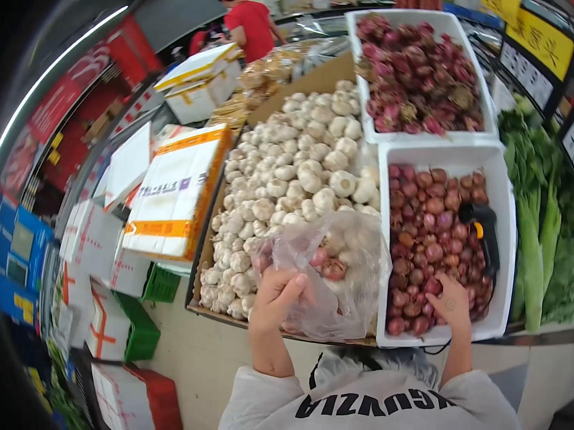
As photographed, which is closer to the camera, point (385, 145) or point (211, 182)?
point (385, 145)

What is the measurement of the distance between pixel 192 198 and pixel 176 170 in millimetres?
198

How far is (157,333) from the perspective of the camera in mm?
1512

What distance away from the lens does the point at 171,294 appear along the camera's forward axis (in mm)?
1656

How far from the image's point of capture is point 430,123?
0.32m

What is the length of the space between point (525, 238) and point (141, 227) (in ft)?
3.93

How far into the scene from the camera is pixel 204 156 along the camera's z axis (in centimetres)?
78.0

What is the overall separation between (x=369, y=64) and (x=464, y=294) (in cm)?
47.8

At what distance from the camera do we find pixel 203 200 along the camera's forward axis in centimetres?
72.7

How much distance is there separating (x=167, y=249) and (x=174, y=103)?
120.7cm

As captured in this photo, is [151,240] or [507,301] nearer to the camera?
[507,301]

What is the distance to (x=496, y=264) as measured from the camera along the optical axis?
0.29 m

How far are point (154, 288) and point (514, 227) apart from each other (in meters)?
2.04

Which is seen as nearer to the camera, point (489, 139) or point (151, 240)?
point (489, 139)

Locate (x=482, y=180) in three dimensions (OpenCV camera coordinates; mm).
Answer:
(446, -84, 358)

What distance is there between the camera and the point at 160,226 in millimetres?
705

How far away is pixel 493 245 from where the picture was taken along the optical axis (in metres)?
0.31

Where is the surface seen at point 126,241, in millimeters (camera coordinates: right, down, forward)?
(-685, 104, 744)

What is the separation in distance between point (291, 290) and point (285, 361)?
0.623ft

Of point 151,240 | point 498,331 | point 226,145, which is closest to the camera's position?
point 498,331

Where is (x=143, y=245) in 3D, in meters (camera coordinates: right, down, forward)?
(-0.543, 0.107, 0.696)

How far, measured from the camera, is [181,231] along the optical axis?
25.65 inches

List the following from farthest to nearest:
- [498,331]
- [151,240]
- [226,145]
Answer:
1. [226,145]
2. [151,240]
3. [498,331]
